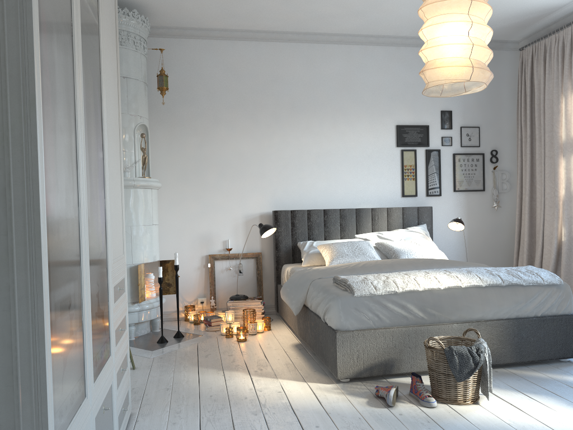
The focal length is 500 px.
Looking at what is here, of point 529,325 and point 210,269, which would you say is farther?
point 210,269

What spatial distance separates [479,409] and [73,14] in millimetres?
2486

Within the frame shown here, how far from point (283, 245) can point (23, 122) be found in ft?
12.5

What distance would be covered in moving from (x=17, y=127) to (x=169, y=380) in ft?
7.48

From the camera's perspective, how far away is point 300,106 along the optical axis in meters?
5.07

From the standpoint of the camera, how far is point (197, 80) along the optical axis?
16.0ft

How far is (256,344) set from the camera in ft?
12.7

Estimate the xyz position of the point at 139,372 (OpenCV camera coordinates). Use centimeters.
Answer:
(-96, 97, 325)

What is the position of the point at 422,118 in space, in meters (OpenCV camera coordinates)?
(1.46, -1.13, 5.32)

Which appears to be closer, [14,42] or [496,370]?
[14,42]

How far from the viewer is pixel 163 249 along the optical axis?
4844 mm

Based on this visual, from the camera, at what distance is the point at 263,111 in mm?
5001

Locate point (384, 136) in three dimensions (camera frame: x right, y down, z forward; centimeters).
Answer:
(104, -93, 524)

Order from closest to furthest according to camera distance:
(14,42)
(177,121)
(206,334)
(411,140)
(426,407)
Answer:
(14,42) < (426,407) < (206,334) < (177,121) < (411,140)

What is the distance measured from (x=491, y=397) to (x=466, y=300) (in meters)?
0.59

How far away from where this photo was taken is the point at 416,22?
15.7 ft

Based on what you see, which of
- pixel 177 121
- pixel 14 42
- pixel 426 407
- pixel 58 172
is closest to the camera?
pixel 14 42

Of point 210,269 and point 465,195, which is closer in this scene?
point 210,269

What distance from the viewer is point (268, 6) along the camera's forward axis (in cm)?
432

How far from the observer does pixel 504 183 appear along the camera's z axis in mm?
5507

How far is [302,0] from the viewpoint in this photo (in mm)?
4211

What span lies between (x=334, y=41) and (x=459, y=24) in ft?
9.99

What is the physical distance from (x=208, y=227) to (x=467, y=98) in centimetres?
312
